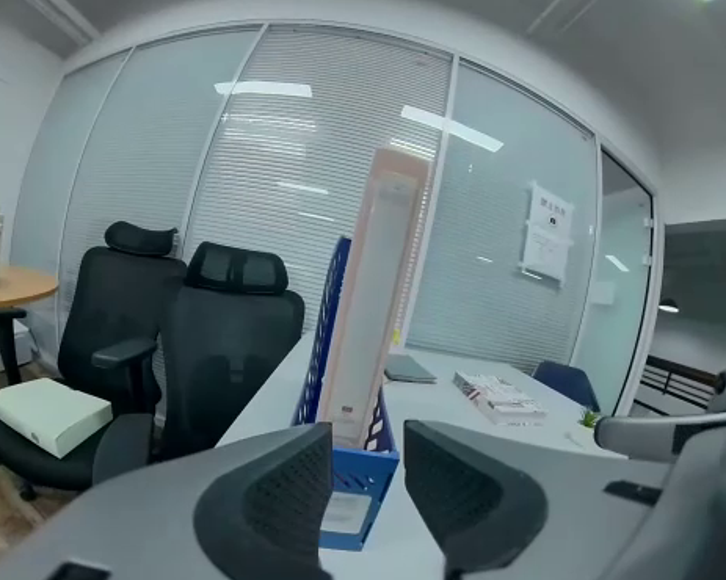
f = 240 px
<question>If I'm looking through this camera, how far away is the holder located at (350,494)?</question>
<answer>13.5 cm</answer>
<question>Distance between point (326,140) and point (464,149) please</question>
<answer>65.2 cm</answer>
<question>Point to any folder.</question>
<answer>(383,281)</answer>
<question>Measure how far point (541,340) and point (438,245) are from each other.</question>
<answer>81.4 cm</answer>
